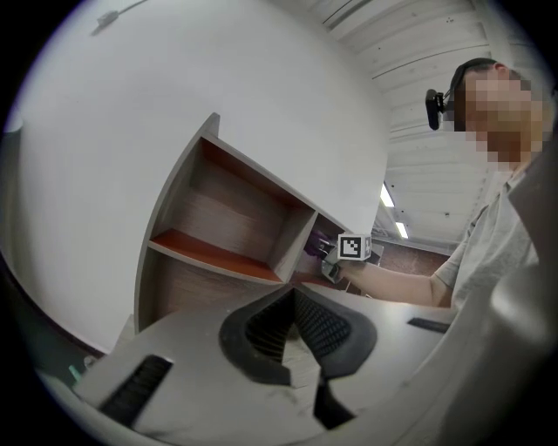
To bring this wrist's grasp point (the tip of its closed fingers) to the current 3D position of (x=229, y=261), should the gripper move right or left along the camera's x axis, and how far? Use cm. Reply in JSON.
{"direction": "left", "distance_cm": 13.6}

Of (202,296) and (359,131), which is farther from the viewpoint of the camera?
(359,131)

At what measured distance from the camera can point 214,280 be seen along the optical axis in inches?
13.77

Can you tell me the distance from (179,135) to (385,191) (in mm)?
2537

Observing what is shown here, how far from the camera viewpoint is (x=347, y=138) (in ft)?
1.89

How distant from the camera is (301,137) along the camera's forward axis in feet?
1.44

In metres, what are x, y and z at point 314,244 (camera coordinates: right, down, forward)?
(0.091, 0.071, 0.386)

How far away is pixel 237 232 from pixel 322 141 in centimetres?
48.7

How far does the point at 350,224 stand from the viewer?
0.66 metres

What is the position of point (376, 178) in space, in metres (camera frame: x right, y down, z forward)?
(0.632, -0.293, 0.772)

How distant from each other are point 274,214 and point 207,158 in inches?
10.01

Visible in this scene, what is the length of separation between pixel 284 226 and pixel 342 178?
38.7cm

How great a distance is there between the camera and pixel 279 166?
41.4 cm

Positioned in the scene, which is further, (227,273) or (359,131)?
(359,131)

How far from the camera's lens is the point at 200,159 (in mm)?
266

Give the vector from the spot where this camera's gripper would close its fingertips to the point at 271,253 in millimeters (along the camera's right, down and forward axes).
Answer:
(-49, 56, 311)

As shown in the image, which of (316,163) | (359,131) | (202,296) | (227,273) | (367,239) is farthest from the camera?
(359,131)

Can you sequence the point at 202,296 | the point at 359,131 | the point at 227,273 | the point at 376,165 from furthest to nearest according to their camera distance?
the point at 376,165, the point at 359,131, the point at 202,296, the point at 227,273

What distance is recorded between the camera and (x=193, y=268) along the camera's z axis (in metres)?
0.32

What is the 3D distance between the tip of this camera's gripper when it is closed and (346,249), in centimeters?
24.7

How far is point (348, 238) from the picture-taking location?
30.7cm

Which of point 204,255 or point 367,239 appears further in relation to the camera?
point 367,239

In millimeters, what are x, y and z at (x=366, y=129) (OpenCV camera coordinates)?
(538, -598, 670)

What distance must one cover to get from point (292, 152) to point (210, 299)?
0.56m

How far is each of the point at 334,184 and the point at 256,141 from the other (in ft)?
1.23

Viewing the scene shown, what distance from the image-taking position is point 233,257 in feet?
1.08

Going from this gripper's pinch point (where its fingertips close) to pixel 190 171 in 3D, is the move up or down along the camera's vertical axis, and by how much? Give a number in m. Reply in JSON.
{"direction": "up", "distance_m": 0.162}
